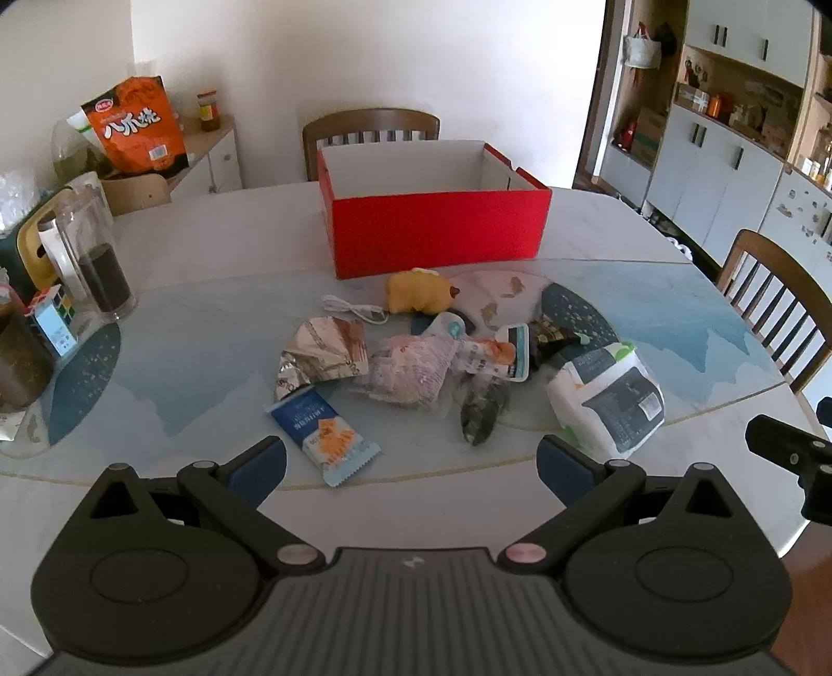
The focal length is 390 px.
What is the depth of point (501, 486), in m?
0.289
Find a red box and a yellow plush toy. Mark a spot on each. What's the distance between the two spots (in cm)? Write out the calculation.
Red box: at (405, 205), depth: about 41.6 cm
Yellow plush toy: at (417, 289), depth: about 39.7 cm
Gap across the image: about 10.0 cm
Depth gap = 41.6 - 39.7 = 1.9 cm
Distance = sqrt(gap across the image^2 + depth gap^2) = sqrt(10.0^2 + 1.9^2) = 10.2 cm
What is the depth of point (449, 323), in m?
0.399
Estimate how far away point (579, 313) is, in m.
0.450
